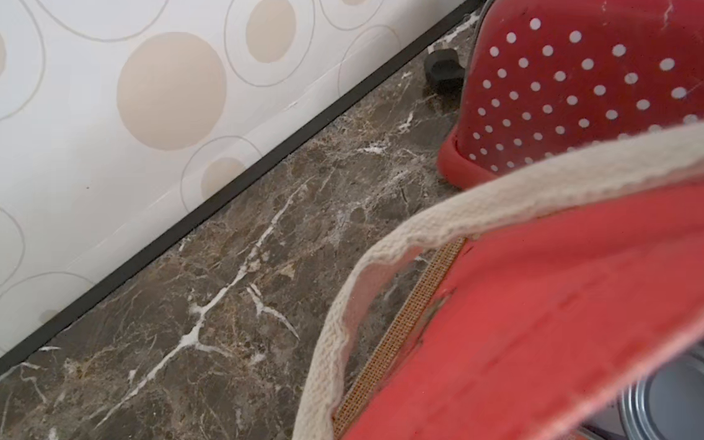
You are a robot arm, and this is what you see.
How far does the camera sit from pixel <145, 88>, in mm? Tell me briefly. 362mm, roughly.
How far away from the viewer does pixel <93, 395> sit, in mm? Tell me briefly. About 338mm.
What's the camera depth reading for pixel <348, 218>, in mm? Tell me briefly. Roughly 409mm.
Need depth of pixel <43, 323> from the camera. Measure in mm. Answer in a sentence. Its depth is about 401mm.
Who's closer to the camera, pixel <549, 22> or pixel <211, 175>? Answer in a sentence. That would be pixel <549, 22>.
